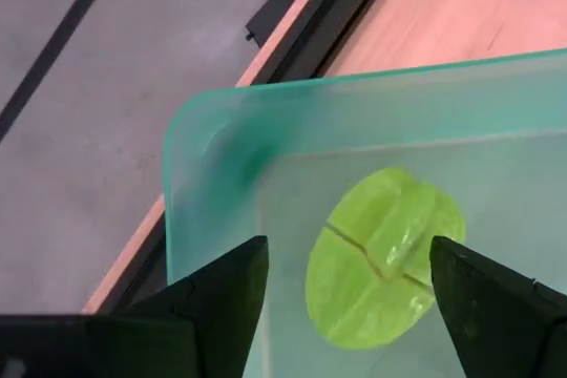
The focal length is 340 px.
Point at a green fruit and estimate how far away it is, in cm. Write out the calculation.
Location: (370, 292)
Edge pixels: (338, 345), (419, 182)
Size in the image = √((419 − 338)² + (345 − 182)²) = 182 px
Physical size ≈ 6.4 cm
Depth = focal length × physical size ÷ size in the image = 340 × 6.4 ÷ 182 = 12.0 cm
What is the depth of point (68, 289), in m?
1.026
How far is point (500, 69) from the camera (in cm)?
9.9
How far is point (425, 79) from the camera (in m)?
0.102
